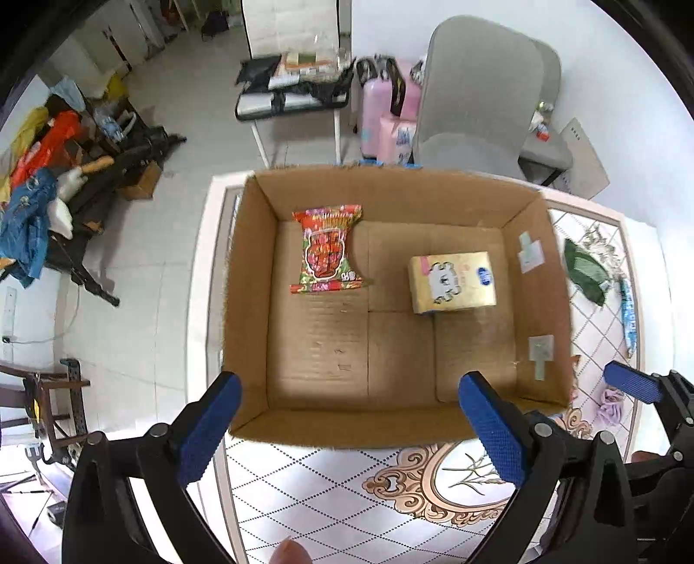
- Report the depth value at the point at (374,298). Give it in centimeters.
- 31.7 centimeters
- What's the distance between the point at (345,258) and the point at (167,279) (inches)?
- 46.4 inches
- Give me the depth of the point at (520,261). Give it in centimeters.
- 29.5 centimeters
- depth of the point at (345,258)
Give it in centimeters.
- 28.7 centimeters
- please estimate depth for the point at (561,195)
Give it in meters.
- 0.358 meters
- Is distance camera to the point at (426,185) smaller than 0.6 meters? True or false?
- true
